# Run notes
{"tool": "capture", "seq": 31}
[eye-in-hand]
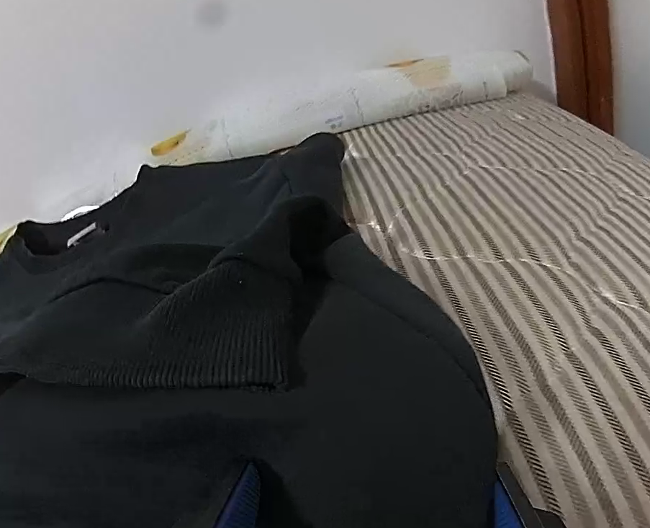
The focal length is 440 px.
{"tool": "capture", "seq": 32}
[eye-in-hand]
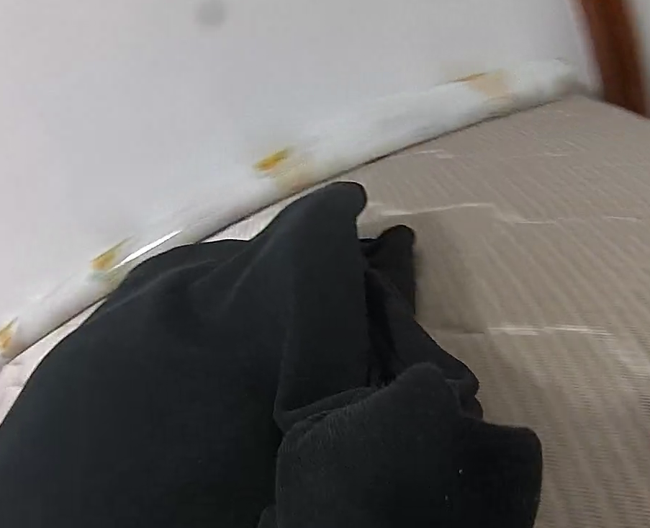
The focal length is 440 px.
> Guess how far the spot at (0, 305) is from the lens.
58 cm
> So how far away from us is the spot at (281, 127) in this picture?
50 cm
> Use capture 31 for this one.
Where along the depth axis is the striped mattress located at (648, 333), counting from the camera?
14 cm
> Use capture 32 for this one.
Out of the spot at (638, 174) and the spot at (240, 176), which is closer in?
The spot at (638, 174)
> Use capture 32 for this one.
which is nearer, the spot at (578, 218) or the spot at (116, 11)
The spot at (578, 218)
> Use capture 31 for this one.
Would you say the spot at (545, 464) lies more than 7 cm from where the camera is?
Yes
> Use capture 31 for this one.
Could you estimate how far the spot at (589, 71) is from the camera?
38 cm
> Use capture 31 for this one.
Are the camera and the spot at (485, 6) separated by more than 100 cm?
No
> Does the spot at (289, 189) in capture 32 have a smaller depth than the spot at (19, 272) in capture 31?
No
